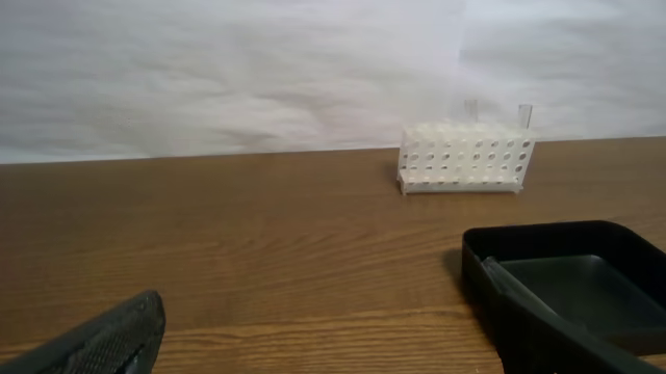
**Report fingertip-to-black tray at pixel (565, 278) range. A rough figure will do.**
approximately 36 centimetres

